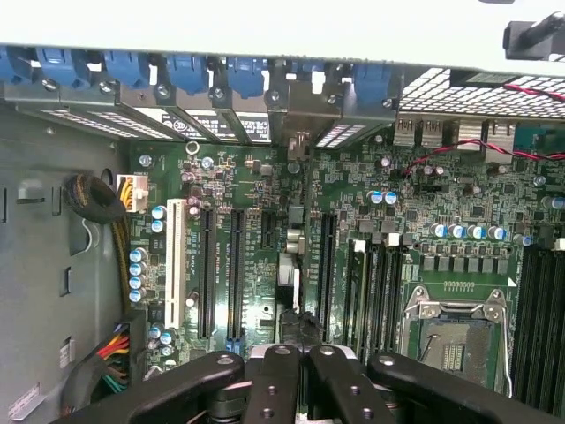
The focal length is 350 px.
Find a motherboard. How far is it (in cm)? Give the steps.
Location: (399, 252)
Edge pixels: (131, 239), (521, 266)
Size in pixels = sqrt((521 - 131)^2 + (266 - 239)^2) = 391 px
Physical size ≈ 27.4 cm
Distance from the camera = focal length * physical size / size in pixels = 350 * 27.4 / 391 = 24.5 cm
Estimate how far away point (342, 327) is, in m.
0.243
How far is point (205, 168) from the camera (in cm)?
23.5
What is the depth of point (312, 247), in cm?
23.9
